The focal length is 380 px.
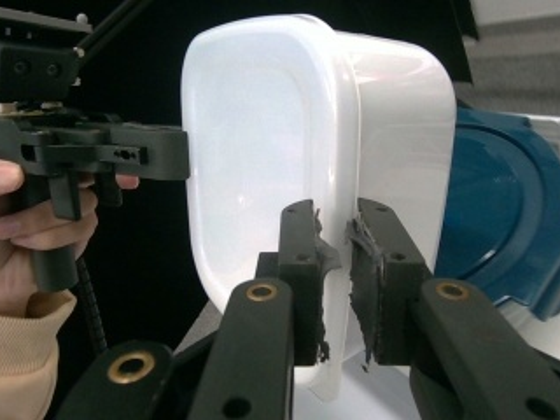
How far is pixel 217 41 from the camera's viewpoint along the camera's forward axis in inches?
6.22

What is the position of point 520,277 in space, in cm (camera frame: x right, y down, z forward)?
(10.5, 3.0, 16.0)

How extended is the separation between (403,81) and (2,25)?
0.22m

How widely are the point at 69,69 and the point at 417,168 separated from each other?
0.22 meters

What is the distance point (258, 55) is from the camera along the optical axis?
130 mm

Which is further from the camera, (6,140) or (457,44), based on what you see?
(457,44)

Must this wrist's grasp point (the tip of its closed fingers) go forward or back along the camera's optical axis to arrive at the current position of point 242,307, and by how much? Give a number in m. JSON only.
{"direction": "back", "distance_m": 0.047}

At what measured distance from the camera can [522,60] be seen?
4.909 feet

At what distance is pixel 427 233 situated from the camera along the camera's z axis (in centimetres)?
16.2

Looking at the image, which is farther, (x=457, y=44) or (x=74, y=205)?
(x=457, y=44)

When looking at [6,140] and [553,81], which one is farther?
[553,81]

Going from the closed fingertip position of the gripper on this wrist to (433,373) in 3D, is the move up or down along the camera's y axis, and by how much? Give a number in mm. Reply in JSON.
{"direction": "down", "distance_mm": 22}

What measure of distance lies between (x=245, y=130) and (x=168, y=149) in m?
0.05

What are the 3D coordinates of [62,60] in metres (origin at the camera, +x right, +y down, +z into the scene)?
(-0.133, -0.092, 0.239)

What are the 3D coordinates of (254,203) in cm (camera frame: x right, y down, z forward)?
(-1.1, -0.3, 16.8)

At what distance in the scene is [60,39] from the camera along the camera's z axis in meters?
0.24

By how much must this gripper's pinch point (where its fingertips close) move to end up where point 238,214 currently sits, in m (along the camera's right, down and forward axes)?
(-0.034, -0.004, 0.067)

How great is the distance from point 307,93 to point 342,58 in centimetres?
1.5

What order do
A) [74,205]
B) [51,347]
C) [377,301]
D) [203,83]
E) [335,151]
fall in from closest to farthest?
1. [377,301]
2. [335,151]
3. [203,83]
4. [74,205]
5. [51,347]

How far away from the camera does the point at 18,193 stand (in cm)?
22.5

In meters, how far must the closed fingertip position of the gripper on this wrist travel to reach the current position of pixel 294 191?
0.03

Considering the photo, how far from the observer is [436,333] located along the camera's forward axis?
0.06 metres

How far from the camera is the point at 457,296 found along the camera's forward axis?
0.07 metres

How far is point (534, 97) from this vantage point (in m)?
1.36

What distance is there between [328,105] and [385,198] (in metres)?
0.05

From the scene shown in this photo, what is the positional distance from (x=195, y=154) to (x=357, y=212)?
0.12 m

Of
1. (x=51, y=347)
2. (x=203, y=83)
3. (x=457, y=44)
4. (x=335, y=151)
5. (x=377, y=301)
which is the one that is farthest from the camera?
(x=457, y=44)
